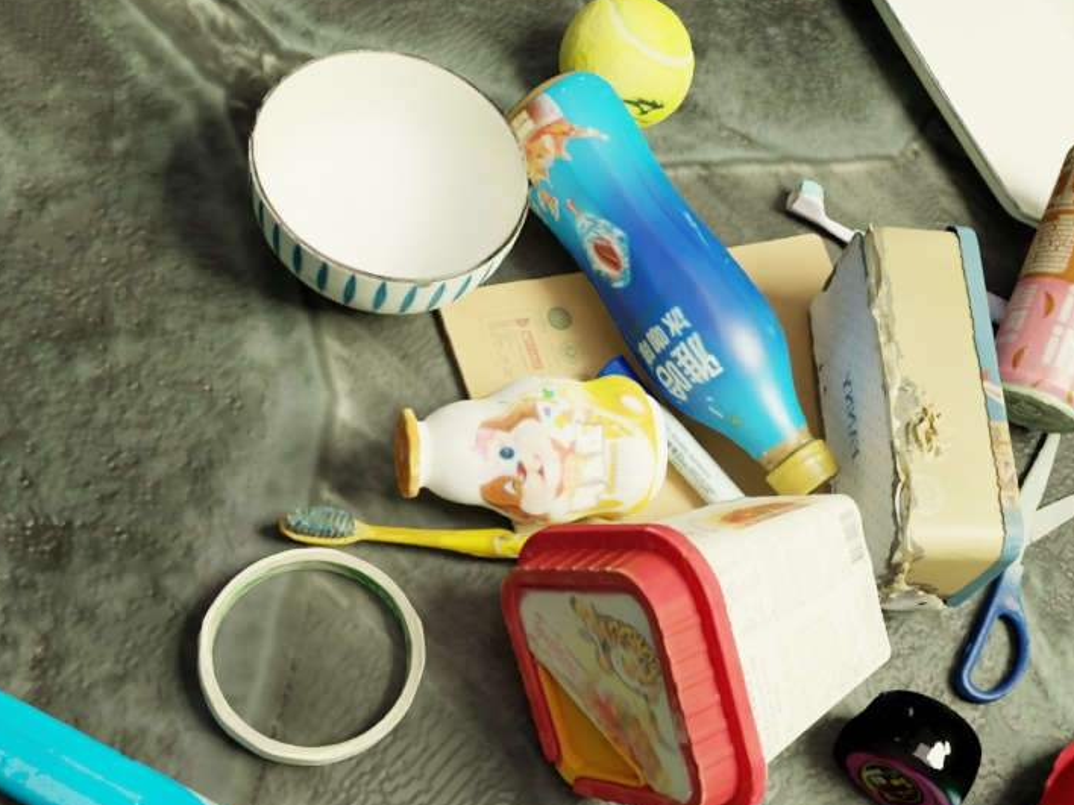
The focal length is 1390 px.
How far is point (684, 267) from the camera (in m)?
0.602
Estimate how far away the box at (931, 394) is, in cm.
64.3
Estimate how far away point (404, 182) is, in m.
0.575
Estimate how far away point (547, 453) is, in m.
0.550
